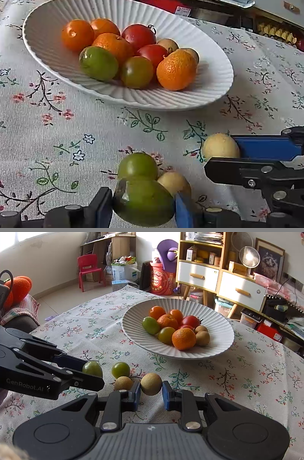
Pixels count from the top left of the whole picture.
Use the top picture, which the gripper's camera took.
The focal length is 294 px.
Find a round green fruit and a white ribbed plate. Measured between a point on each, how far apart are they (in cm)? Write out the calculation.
Round green fruit: pixel (138, 167), depth ≈ 19.0 cm
White ribbed plate: pixel (214, 92), depth ≈ 25.1 cm
Difference across the image ≈ 8.8 cm
Depth difference = 25.1 - 19.0 = 6.1 cm
Distance = sqrt(difference across the image^2 + depth difference^2) = sqrt(8.8^2 + 6.1^2) = 10.7 cm
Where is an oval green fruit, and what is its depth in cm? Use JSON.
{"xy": [144, 200], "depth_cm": 14.2}
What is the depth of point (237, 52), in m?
0.428
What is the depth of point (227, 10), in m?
1.287
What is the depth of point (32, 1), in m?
0.372
